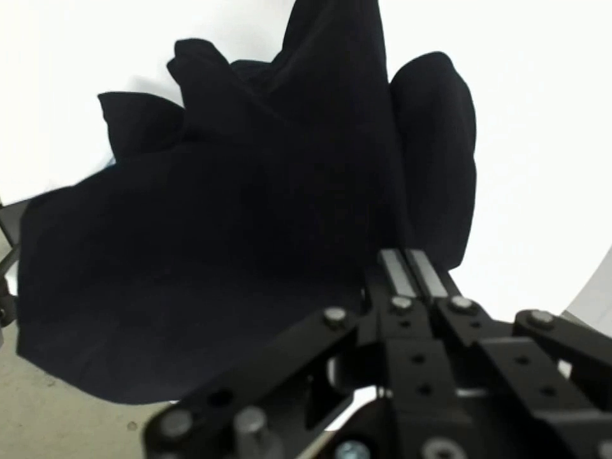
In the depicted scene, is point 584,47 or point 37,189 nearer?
point 37,189

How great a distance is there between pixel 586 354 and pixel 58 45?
55.6 cm

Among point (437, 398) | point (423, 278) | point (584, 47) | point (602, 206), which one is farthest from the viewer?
point (602, 206)

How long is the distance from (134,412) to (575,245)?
1.310 meters

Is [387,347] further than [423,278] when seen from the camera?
No

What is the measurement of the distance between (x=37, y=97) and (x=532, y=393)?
0.565m

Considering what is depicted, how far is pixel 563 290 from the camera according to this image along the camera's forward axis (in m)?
0.744

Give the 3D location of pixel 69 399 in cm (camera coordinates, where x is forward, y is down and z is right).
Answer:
(138.2, 49.7, -69.1)

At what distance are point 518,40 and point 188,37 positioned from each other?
0.404 m

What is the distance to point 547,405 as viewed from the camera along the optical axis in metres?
0.085

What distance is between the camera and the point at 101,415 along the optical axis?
4.674 feet

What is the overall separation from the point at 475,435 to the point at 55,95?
559 mm

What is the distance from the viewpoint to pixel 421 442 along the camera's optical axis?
0.244 feet

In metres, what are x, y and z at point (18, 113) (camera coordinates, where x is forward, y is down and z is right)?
(0.511, -0.125, -0.309)

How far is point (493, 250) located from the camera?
2.267 ft

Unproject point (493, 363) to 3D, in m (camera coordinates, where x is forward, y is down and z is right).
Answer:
(0.097, 0.028, 0.039)

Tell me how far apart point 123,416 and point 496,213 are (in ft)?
4.210

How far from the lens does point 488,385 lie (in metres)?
0.098

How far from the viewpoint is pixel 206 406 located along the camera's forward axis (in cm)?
9.1

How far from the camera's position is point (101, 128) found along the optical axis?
0.533 meters

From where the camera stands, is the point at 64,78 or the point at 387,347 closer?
the point at 387,347

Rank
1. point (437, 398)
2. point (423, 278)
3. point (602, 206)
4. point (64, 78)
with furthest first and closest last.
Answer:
point (602, 206)
point (64, 78)
point (423, 278)
point (437, 398)

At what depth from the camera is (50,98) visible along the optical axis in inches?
20.20
